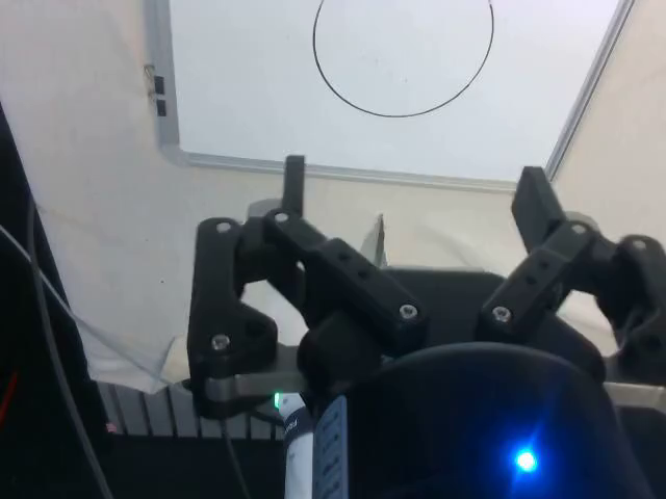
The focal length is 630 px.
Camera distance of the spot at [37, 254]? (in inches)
29.4 inches
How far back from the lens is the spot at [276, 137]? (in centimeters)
61.3 centimeters
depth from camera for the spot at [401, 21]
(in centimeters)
52.7 centimeters
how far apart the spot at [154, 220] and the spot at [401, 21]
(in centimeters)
34.6 centimeters
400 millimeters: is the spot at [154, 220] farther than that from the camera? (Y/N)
Y
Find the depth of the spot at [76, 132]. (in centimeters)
61.9 centimeters
